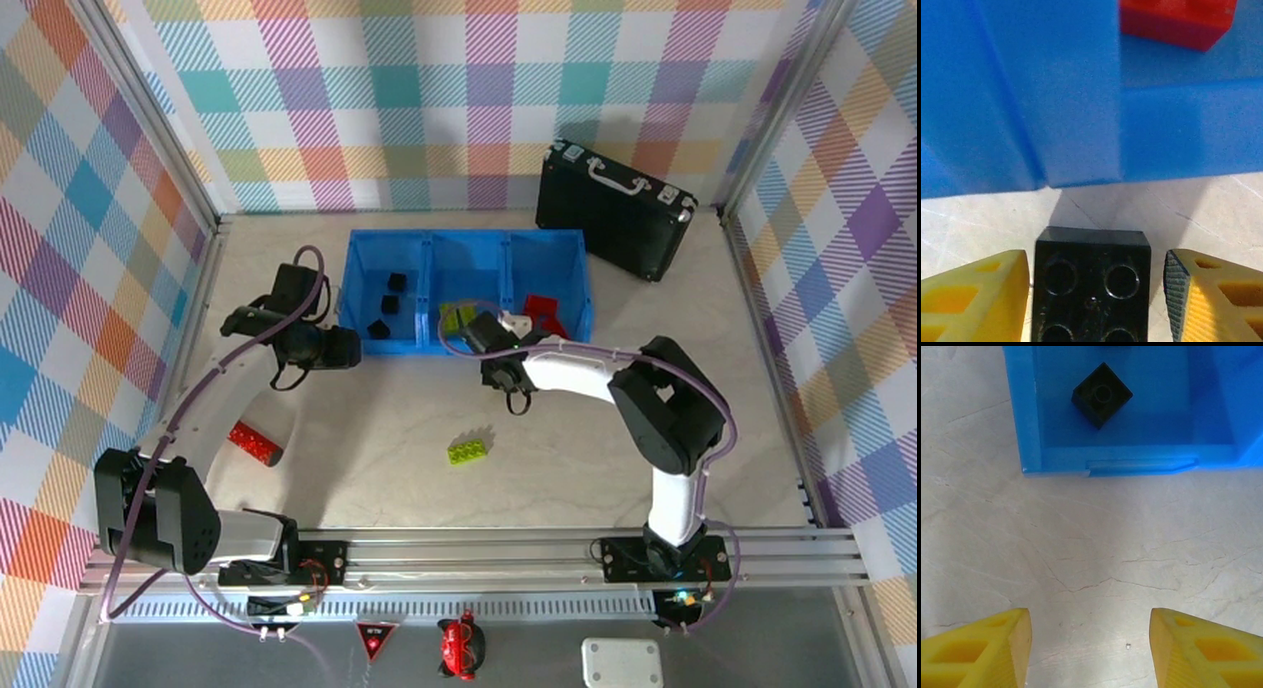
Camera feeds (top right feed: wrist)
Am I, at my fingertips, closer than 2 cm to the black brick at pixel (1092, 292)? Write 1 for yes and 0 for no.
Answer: 1
